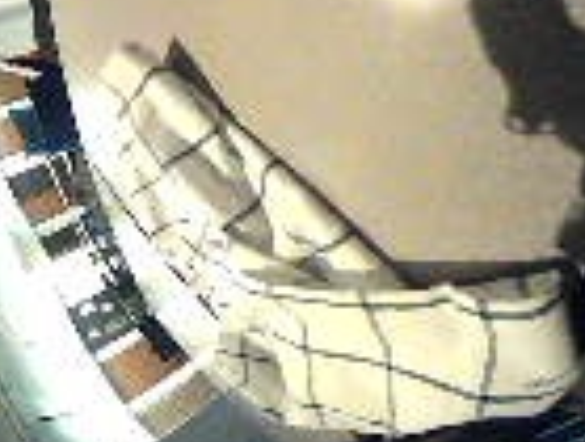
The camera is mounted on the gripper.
Operator: Can you tell if the point at (166, 322) is more than 60cm away from the camera? (Y/N)
Robot: Y
Operator: Tell me how far into the scene the point at (317, 322) sits, measured from the camera. Report lengths in centimetres.
Robot: 18.5cm
Operator: How far into the scene is the point at (435, 27), counting from the camera? Report lengths in centimetres.
Robot: 8.7cm
Operator: Which is nearer to us in this shot, the point at (6, 254) or the point at (305, 48)?
Robot: The point at (305, 48)
Operator: camera to the point at (10, 145) longer than camera to the point at (448, 199)? (Y/N)
Robot: Y
Operator: Taking depth into account, what's the distance between the point at (448, 199) and the point at (305, 48)? Report lengths in centimetres.
Robot: 8.9cm
